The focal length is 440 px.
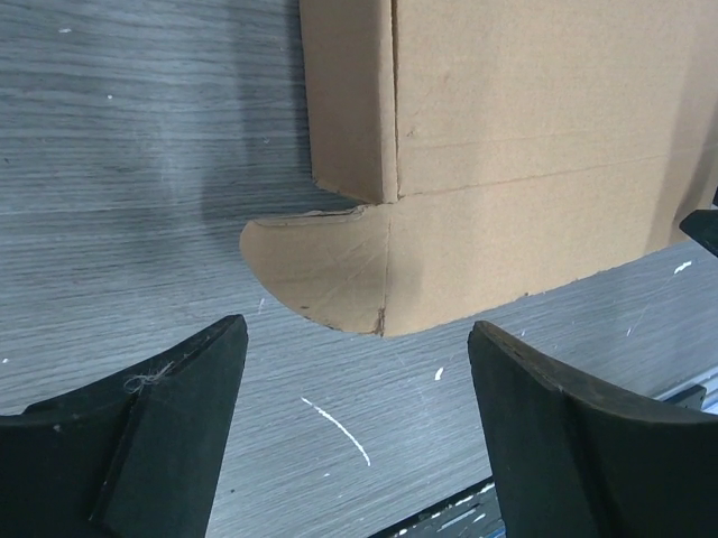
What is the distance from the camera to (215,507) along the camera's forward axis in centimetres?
22.7

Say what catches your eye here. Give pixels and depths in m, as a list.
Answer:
- narrow side panel (348, 101): 0.153 m

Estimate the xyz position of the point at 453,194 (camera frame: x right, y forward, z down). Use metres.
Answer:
(0.035, 0.163, -0.028)

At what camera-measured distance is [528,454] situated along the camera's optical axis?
0.095m

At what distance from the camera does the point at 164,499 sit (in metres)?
0.090

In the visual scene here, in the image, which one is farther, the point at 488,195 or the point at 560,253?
the point at 560,253

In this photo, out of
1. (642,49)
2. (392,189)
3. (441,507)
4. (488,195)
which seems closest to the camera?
(392,189)

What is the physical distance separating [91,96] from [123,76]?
0.043ft

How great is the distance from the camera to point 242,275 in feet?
0.646

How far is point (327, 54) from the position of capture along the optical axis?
0.529 feet

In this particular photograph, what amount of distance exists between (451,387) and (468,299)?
131mm

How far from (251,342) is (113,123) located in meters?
0.108

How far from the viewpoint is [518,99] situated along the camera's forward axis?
0.541 ft

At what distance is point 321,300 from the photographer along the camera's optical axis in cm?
16.1

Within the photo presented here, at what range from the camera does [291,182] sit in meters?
0.196

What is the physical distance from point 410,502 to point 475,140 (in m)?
0.261

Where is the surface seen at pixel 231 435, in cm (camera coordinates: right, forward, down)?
(-6.4, 21.9, 8.2)

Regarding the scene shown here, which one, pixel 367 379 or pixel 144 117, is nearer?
pixel 144 117
